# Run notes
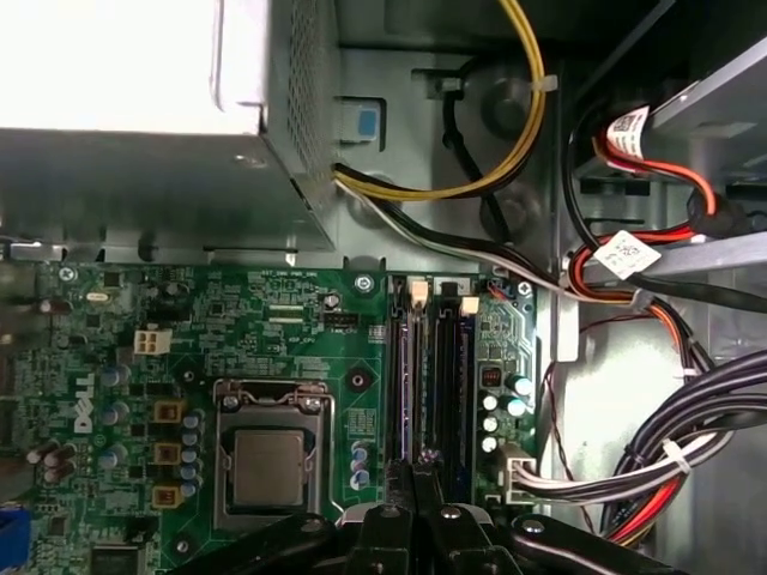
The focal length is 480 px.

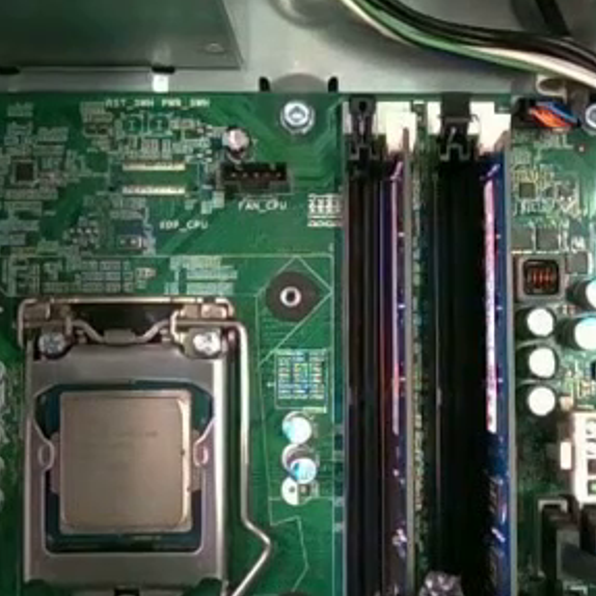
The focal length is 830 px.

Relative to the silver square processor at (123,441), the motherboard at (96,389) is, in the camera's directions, 0.007 m to the left, 0.012 m up and 0.001 m forward.
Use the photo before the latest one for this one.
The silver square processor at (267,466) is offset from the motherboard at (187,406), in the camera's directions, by 0.037 m to the right, 0.025 m down and 0.005 m back.
